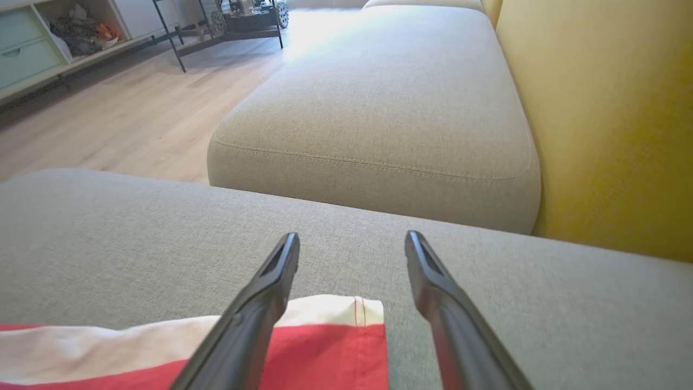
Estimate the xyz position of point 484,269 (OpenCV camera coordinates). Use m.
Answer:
(0.107, 0.041, 0.207)

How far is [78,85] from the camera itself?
176.8 cm

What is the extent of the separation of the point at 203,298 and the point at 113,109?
6.108ft

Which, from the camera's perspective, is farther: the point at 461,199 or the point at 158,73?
the point at 158,73

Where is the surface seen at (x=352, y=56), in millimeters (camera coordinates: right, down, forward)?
(13, -386, 637)

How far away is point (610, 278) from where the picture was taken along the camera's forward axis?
19.9 cm

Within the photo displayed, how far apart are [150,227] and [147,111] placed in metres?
1.558

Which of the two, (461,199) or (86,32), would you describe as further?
(86,32)

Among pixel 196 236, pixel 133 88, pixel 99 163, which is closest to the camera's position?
pixel 196 236

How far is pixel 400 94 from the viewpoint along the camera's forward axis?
47.6cm

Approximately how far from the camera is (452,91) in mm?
482

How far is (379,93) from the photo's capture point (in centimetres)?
48.2

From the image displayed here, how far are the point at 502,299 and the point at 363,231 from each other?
120 mm

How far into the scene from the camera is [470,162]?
0.362 meters

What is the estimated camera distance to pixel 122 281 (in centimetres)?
20.9

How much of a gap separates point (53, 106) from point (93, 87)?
10.81 inches

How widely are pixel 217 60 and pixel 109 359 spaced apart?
227.4 centimetres

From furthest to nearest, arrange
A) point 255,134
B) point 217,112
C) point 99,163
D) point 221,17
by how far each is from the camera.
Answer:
point 221,17 > point 217,112 > point 99,163 > point 255,134

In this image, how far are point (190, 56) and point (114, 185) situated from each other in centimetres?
229.0

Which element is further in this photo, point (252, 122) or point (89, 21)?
point (89, 21)

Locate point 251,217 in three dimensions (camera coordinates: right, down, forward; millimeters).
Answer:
(-94, 1, 263)

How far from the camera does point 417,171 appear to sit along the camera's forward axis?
36.3 centimetres

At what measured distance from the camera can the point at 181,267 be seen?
0.217 m
